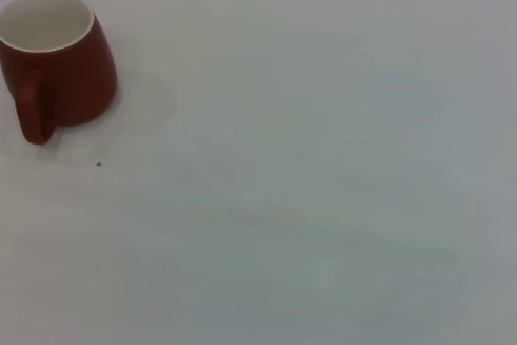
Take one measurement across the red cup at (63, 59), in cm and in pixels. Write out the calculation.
Real span ~ 8.8 cm
Opposite edges: (6, 79), (107, 45)
Span in the image = sqrt((107 - 6)**2 + (79 - 45)**2) = 107 px
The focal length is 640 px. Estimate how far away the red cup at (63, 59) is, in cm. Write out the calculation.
Distance from the camera = focal length * real span / span in the image = 640 * 8.8 / 107 = 52.6 cm
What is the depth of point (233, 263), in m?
0.51
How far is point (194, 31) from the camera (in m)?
0.65
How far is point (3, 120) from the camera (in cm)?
57.8
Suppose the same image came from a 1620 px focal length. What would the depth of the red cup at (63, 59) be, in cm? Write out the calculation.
Distance from the camera = focal length * real span / span in the image = 1620 * 8.8 / 107 = 133.2 cm
